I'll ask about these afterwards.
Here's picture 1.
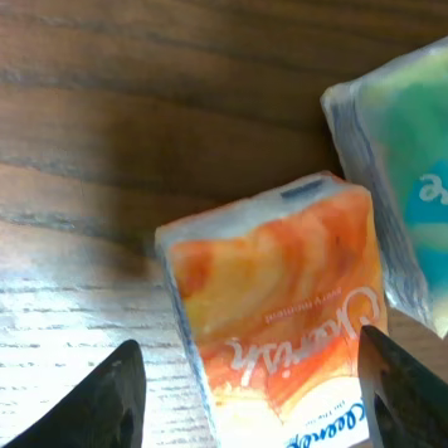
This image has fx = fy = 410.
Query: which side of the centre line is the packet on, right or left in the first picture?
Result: right
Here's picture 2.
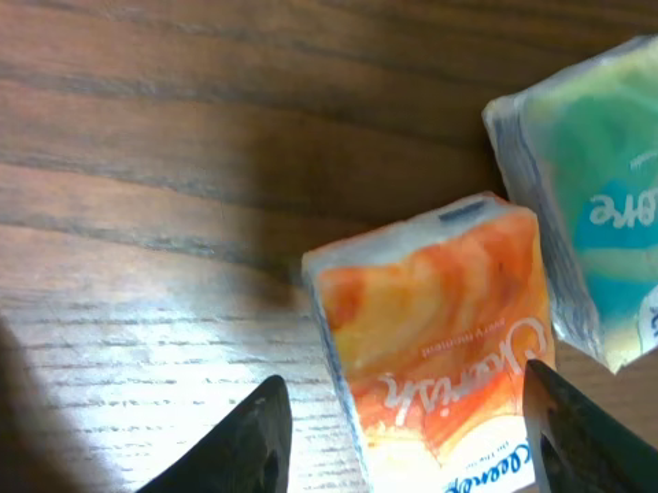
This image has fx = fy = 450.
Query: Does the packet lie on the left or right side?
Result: right
